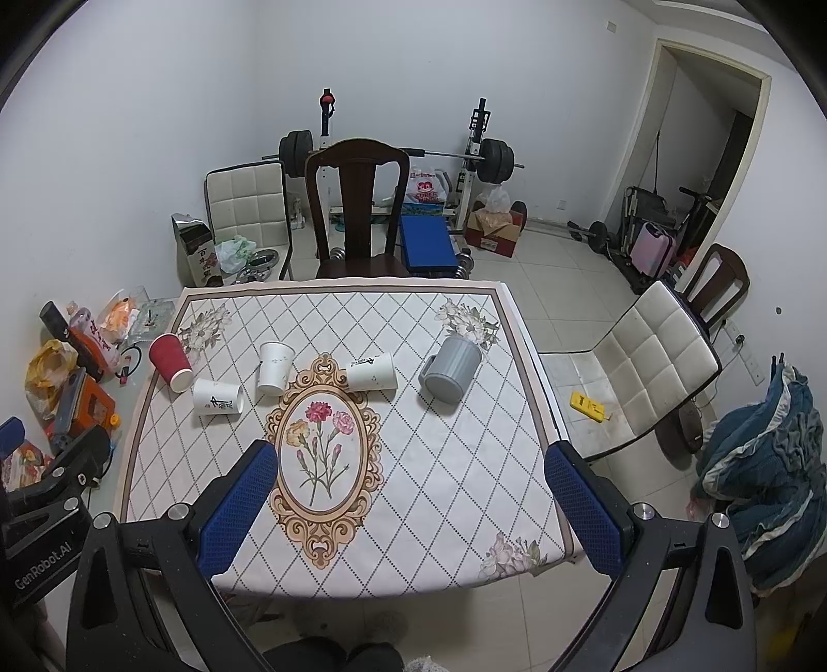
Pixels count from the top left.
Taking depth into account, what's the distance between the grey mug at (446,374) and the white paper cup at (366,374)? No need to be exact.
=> ~14 cm.
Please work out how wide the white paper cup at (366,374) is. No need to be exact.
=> ~6 cm.
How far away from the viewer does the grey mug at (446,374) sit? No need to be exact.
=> ~56 cm.
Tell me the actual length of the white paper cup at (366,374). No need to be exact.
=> ~9 cm.
